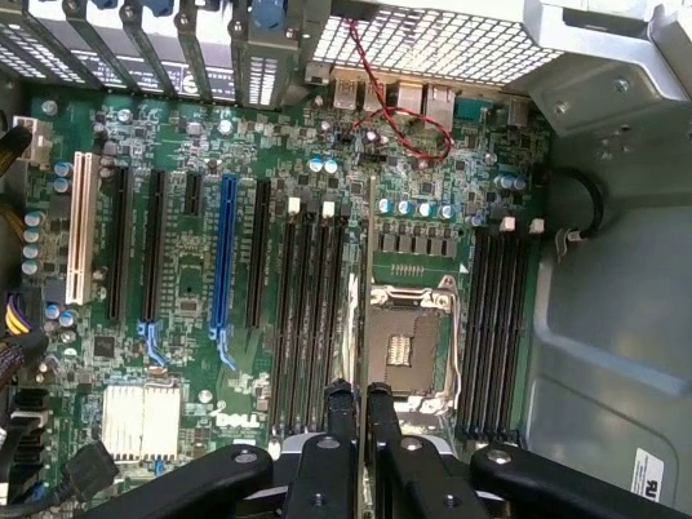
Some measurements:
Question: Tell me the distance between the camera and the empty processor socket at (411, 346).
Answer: About 33.1 centimeters

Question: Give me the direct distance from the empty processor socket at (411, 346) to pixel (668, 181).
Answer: About 16.7 centimeters

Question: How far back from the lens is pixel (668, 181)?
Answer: About 24.3 centimeters

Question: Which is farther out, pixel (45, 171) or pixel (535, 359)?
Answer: Pixel (535, 359)

